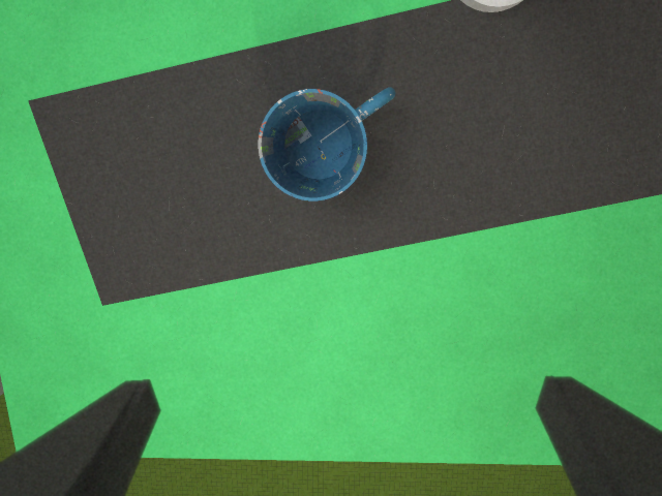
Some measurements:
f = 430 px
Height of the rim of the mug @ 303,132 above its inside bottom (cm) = 9.0
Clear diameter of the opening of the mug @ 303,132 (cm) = 7.9
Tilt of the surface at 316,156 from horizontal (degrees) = 0
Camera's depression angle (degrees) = 76
